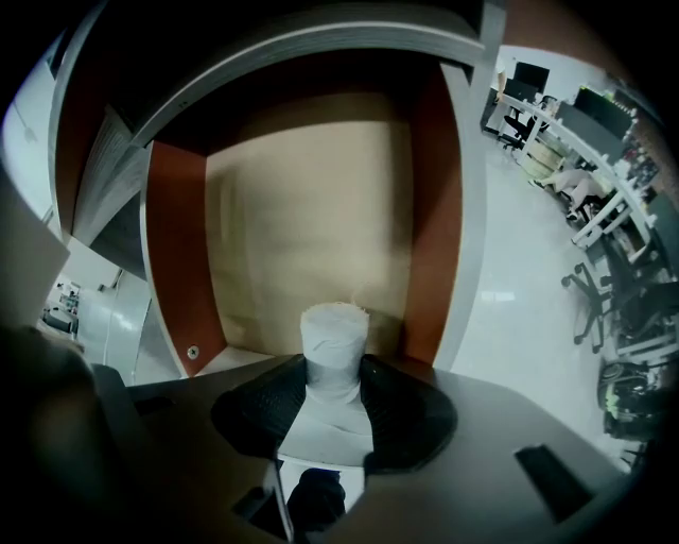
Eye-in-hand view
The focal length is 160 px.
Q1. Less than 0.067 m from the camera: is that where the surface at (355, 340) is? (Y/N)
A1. N

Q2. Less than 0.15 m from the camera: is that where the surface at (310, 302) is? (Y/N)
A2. Y

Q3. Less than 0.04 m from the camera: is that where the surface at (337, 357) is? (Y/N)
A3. N

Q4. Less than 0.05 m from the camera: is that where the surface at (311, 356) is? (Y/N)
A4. N

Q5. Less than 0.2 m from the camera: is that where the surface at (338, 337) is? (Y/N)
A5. Y

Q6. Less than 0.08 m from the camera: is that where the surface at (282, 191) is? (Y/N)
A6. N

